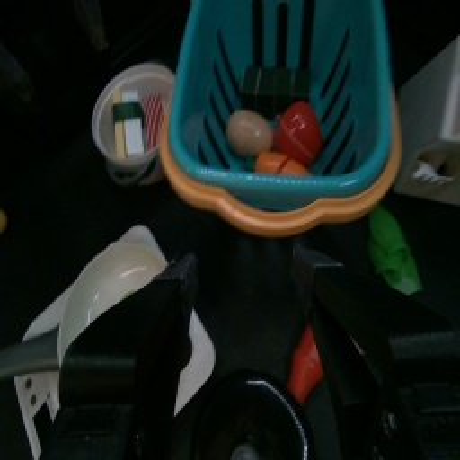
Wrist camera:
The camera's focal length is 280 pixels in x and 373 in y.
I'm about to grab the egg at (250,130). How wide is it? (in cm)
~5.1 cm

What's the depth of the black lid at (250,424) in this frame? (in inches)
~9.5 in

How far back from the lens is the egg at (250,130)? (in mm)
~315 mm

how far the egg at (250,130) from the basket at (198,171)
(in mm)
~132 mm

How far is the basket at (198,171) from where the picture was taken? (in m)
~0.202 m

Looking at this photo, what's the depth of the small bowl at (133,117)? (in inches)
~13.2 in

